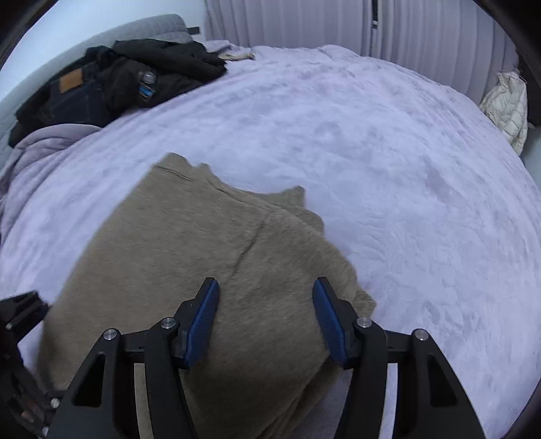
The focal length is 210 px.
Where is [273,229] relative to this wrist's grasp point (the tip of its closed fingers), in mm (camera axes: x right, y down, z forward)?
(4, -37, 1)

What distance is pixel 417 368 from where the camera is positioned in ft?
0.143

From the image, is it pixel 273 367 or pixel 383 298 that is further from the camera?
pixel 383 298

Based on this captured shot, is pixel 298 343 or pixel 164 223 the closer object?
pixel 298 343

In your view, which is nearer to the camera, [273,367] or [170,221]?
[273,367]

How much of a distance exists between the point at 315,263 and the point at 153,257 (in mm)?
105

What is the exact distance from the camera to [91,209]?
0.684 ft

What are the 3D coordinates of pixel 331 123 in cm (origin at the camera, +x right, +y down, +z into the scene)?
(9.1, -14.6, 24.6)

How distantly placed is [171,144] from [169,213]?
6.47 inches

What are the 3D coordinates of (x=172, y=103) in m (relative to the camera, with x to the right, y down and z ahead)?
(-0.220, -0.303, 0.392)

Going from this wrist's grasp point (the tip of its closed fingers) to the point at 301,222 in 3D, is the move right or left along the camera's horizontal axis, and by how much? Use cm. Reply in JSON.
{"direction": "right", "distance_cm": 2.2}

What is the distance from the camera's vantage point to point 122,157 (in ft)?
0.901

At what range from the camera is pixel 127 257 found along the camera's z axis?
0.414ft

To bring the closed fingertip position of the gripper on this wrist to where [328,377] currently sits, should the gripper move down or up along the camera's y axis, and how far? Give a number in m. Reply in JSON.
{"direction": "down", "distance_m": 0.040}

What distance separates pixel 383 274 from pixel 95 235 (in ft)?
0.766

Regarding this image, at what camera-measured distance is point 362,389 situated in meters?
0.042

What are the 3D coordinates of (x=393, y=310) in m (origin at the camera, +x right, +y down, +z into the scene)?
(0.085, 0.052, 0.111)

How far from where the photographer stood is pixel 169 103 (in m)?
0.394

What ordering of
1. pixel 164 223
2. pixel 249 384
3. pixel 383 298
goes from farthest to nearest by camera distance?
pixel 164 223 > pixel 383 298 > pixel 249 384

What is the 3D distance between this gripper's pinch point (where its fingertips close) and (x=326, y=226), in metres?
0.067

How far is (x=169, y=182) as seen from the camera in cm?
16.7

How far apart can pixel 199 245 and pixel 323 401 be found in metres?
0.124

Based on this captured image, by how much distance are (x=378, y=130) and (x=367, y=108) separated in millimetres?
92

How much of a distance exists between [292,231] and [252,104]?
270 millimetres

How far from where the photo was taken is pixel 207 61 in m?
0.417

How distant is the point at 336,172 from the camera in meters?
0.188

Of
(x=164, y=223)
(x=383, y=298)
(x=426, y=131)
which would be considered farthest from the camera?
(x=426, y=131)
